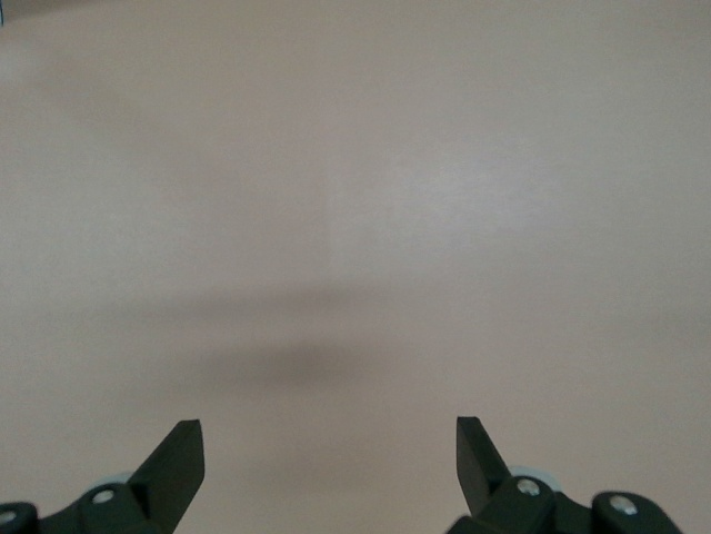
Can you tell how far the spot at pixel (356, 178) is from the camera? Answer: 529 mm
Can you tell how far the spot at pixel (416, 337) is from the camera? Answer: 536 mm
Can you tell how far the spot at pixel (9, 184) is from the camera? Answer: 561 mm
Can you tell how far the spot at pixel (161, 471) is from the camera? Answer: 118 mm
